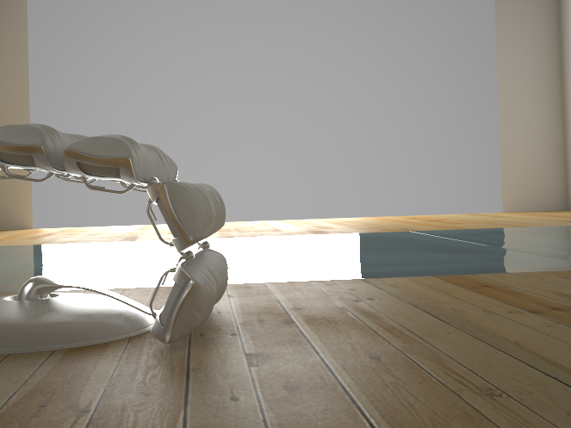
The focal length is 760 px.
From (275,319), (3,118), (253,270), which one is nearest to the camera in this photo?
(275,319)

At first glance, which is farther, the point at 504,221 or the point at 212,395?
the point at 504,221

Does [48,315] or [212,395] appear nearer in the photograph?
[212,395]

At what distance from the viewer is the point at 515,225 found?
17.1 ft

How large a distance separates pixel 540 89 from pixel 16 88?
16.8 feet

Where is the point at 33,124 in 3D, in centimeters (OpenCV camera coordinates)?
(-49, -17, 144)

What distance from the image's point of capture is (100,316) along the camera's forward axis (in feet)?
4.96

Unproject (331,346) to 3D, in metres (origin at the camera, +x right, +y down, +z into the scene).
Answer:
(0.08, 0.23, 1.36)

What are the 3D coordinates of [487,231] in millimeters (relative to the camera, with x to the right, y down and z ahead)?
(1195, 100, 4609)

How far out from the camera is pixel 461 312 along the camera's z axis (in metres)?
1.69

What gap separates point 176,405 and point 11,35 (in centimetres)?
684

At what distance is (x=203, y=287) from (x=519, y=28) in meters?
6.97

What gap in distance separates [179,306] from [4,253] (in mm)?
2880

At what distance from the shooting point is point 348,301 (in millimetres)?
1890

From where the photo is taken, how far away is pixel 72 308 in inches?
60.1

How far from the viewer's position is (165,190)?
52.6 inches

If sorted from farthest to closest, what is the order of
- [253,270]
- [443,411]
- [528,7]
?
1. [528,7]
2. [253,270]
3. [443,411]

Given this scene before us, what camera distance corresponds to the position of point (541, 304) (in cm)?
177

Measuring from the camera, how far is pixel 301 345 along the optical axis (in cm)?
137

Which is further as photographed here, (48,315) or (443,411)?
(48,315)

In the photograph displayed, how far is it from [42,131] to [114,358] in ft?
1.44

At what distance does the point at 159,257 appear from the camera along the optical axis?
3.36 meters

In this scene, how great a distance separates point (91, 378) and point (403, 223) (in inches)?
194
